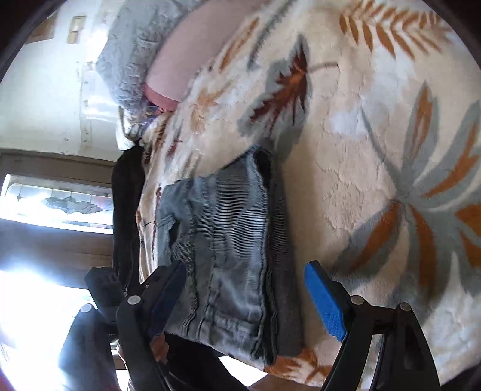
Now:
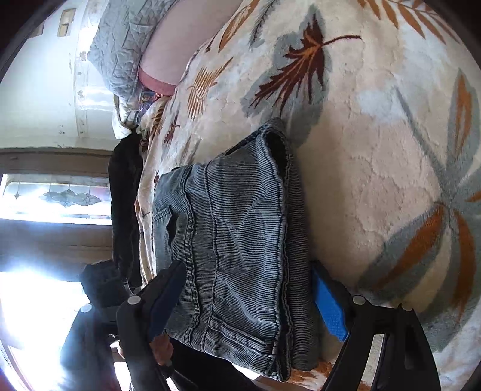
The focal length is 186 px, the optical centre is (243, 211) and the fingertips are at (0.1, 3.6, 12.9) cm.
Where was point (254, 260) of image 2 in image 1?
[244, 254]
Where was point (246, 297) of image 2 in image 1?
[237, 287]
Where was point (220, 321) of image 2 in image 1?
[214, 310]
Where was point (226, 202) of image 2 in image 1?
[222, 208]
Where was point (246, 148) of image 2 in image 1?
[239, 164]
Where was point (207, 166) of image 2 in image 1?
[208, 179]
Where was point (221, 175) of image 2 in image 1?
[219, 186]
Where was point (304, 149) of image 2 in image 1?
[287, 163]
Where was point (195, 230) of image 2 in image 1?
[196, 233]
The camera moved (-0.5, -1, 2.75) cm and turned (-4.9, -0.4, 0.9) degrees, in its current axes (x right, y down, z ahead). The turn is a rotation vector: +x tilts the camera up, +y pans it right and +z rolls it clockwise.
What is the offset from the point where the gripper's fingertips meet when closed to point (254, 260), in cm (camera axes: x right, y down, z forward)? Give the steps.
In image 1: (244, 254)
Lens distortion: small
With the camera's turn undone = (244, 254) rotated by (4.9, 0.4, -0.9) degrees = (246, 238)
Parallax in y = 238 - 260 = -22 px
Pixels from centre = 238 - 211 = 27 px
Depth = (focal length * move down - pixels from centre * move ahead) / parallax = (186 * (-1) - 27 * 2.75) / (-22) = (-186 - 74.25) / (-22) = -260.25 / (-22) = 11.8 cm
Right of the camera = (x - centre x) * depth / focal length = (254 - 243) * 11.8 / 186 = 0.7 cm
Down from the camera = (y - centre y) * depth / focal length = (260 - 211) * 11.8 / 186 = 3.1 cm
Offset = (right, down, depth) - fingertips = (0.7, 3.1, 11.8) - (0.1, 3.6, 12.9) = (0.6, -0.5, -1.1) cm
Would the fingertips close on that exact spot? yes
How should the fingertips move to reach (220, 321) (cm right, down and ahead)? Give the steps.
In image 1: (214, 310)
Lens distortion: too large to triangulate
Depth: about 12.4 cm
Right of the camera: about -1.8 cm
Down from the camera: about 8.5 cm
Offset = (right, down, depth) - fingertips = (-1.8, 8.5, 12.4) - (0.1, 3.6, 12.9) = (-1.9, 4.9, -0.5) cm
Would the fingertips close on that exact spot? no
